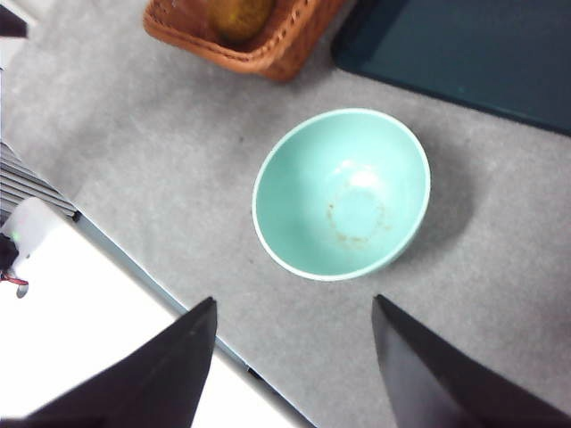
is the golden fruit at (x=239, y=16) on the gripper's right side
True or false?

false

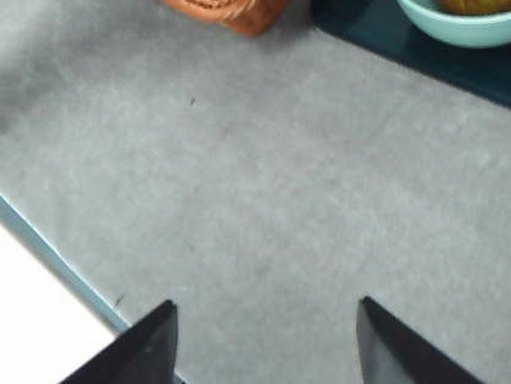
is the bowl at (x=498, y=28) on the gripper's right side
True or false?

true

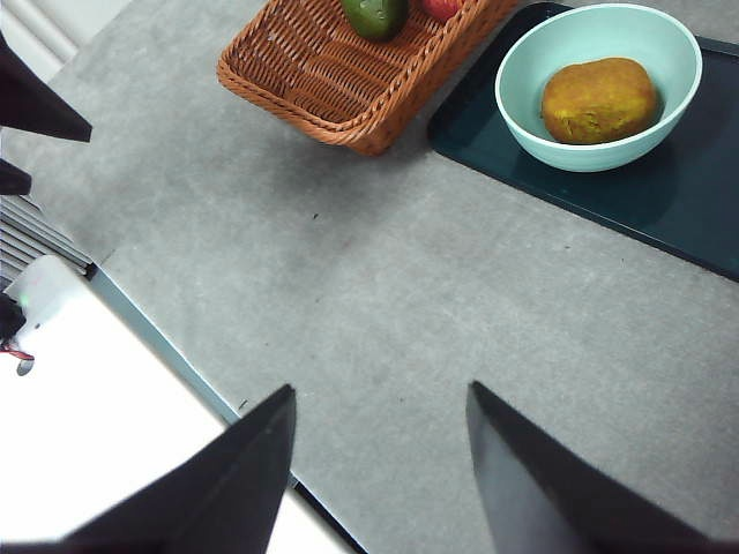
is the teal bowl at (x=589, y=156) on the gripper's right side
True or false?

true

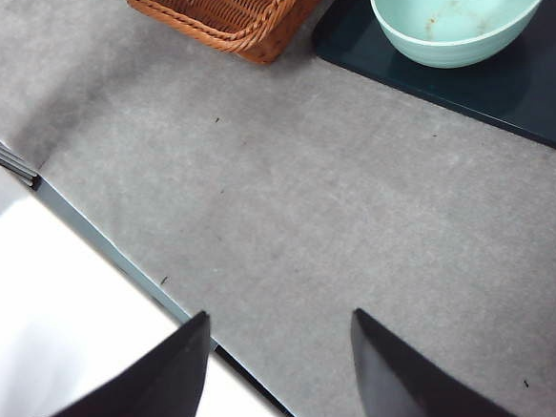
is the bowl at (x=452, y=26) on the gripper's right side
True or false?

true

